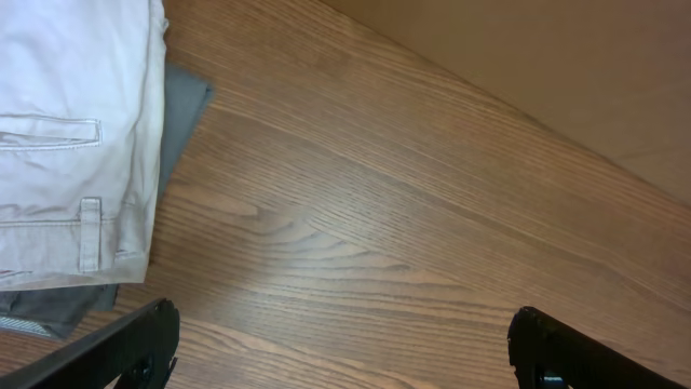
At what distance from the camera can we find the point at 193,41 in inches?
14.41

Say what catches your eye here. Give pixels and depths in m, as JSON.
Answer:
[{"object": "grey garment", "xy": [186, 103], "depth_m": 0.331}, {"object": "shorts", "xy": [64, 129], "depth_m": 0.262}]

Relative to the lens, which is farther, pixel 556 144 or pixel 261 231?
pixel 556 144

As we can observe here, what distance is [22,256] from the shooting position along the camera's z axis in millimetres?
253

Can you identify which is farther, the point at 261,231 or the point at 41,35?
the point at 261,231

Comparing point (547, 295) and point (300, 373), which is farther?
point (547, 295)

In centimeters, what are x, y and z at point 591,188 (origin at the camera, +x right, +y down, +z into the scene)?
(36.3, -1.0, 51.7)

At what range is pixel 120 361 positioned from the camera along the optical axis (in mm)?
72

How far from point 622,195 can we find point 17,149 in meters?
0.723

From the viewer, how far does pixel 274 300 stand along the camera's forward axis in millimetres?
364

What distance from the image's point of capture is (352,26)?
1.386 ft

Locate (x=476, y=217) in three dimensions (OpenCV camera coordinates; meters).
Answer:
(0.167, 0.029, 0.450)

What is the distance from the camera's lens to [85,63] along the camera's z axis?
26.9 centimetres

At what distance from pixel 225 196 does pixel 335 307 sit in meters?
0.167

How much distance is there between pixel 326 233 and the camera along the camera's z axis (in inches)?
15.29

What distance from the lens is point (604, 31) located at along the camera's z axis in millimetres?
314

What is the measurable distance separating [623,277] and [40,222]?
699mm

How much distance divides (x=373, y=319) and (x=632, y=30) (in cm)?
37.1
